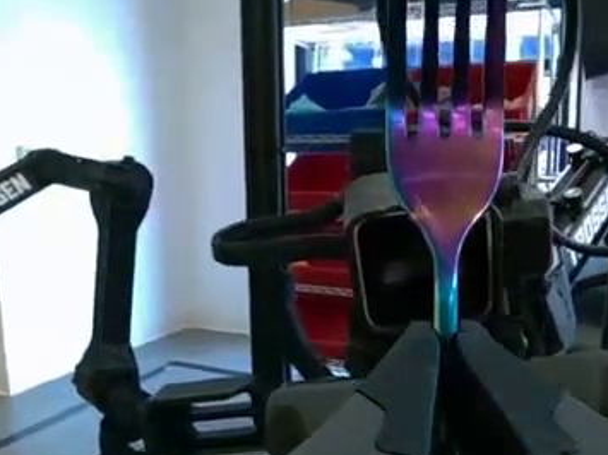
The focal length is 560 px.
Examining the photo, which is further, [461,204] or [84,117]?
[84,117]

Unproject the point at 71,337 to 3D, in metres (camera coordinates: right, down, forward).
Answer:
(-1.147, 0.558, 2.966)

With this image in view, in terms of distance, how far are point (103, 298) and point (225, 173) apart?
2615 millimetres

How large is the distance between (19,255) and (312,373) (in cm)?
254.4

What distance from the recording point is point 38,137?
108.14 inches

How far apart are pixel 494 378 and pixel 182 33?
135.67 inches

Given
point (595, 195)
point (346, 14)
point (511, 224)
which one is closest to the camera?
point (511, 224)

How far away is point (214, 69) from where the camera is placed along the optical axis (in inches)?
129.30

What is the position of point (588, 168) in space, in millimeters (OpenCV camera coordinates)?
(188, -40, 344)

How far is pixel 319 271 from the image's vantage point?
2.408 meters

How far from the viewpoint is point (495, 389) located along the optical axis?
0.234 feet

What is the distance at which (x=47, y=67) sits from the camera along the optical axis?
2.757 metres

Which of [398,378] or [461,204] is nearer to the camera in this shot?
[398,378]

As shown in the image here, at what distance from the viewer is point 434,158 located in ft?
0.348

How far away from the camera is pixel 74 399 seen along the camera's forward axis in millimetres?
2683

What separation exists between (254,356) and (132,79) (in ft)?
8.982

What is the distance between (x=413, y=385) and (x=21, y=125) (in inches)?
115.74

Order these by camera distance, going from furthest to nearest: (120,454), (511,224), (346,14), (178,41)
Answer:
(178,41) → (346,14) → (120,454) → (511,224)

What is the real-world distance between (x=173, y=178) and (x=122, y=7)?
0.894 m

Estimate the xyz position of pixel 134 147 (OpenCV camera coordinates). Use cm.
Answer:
(-86.6, -41.2, 309.9)

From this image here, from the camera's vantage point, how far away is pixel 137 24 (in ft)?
9.986

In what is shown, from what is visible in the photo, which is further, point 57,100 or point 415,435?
point 57,100

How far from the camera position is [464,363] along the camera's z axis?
3.26 inches
